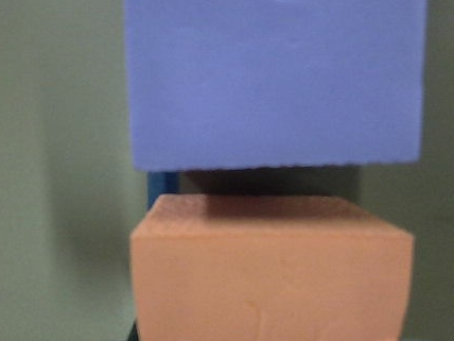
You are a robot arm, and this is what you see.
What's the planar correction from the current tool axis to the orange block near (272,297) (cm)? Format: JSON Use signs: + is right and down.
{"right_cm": 0.1, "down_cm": -2.7}
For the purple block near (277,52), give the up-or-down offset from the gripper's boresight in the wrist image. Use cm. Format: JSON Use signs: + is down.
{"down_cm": -7.8}
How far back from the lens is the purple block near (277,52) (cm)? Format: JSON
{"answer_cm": 9.8}
